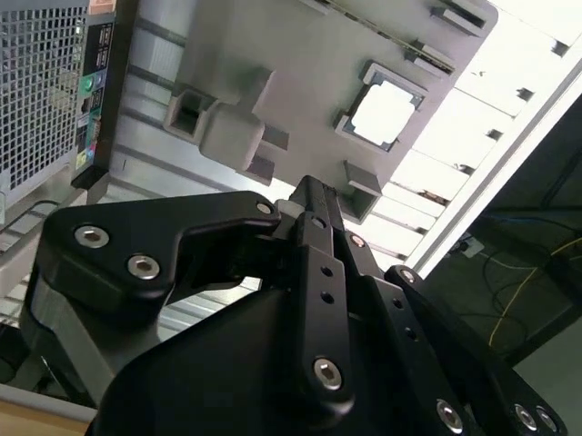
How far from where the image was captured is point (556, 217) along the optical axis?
1.26 meters

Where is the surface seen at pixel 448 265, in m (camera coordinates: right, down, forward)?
(0.639, 0.199, 1.438)

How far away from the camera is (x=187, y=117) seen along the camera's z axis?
30.9 centimetres

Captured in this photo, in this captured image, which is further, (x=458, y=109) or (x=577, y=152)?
(x=577, y=152)

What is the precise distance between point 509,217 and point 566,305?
0.66 m

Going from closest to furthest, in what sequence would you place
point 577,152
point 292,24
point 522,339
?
point 292,24, point 577,152, point 522,339

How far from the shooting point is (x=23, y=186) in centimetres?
24.2

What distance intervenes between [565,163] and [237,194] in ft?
4.59

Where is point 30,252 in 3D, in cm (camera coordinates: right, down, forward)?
(-18.6, 2.6, 25.5)

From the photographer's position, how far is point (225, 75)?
309mm

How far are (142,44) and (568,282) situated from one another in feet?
5.09

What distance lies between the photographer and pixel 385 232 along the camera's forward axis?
0.39m

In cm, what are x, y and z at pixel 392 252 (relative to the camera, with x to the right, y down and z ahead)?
(11.7, 4.1, 41.0)

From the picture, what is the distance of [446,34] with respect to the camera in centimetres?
28.3

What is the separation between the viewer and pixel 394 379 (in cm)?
7.4

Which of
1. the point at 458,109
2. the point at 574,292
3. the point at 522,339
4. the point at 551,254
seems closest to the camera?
the point at 458,109

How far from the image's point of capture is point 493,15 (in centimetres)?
26.1

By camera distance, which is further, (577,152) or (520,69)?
(577,152)

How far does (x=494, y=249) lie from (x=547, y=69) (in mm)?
1255

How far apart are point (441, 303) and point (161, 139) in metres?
0.31

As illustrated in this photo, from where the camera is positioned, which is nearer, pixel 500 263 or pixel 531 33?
pixel 531 33

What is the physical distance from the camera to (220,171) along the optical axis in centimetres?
36.2

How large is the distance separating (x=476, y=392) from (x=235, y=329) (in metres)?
0.06
